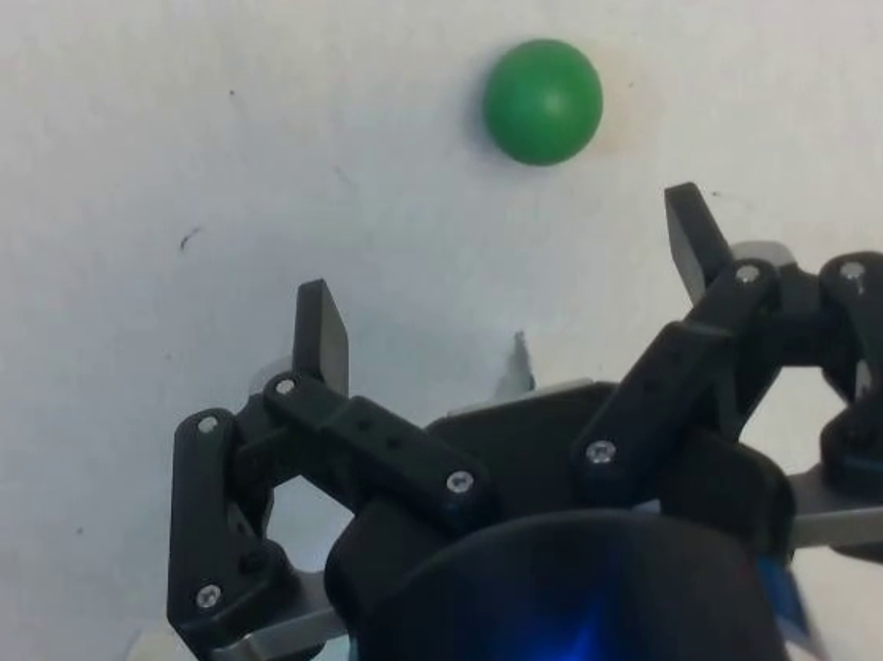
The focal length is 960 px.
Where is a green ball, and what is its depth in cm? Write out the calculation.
Location: (544, 89)
Endpoints: (542, 40), (542, 164)
Size in the image = 164 - 40 = 124 px
Actual size ≈ 4.3 cm
Distance = focal length · actual size / size in the image = 960 · 4.3 / 124 = 33.3 cm
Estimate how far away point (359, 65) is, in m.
0.38
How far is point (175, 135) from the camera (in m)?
0.40
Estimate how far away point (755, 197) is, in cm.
39.3
